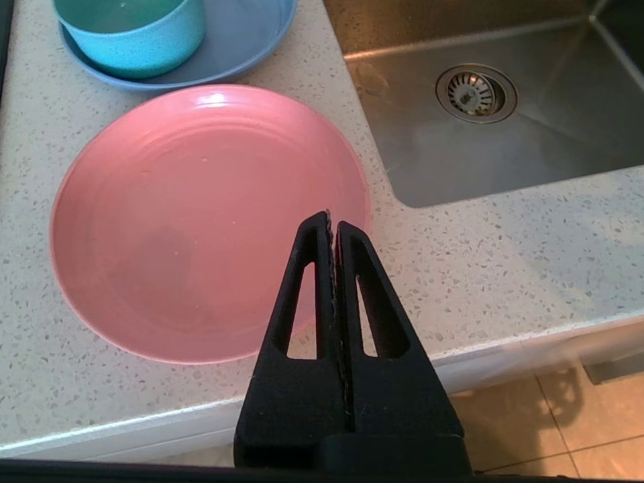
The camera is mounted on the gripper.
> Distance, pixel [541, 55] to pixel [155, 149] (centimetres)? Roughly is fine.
approx 62 centimetres
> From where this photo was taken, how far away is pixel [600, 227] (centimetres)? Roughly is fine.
Pixel [600, 227] sits about 30 centimetres away.
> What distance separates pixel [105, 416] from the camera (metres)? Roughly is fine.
Roughly 0.23 metres.
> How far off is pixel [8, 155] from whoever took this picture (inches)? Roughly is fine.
Its depth is about 12 inches.
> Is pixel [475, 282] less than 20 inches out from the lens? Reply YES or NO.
YES.
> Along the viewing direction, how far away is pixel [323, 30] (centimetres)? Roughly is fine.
Somewhere near 38 centimetres.
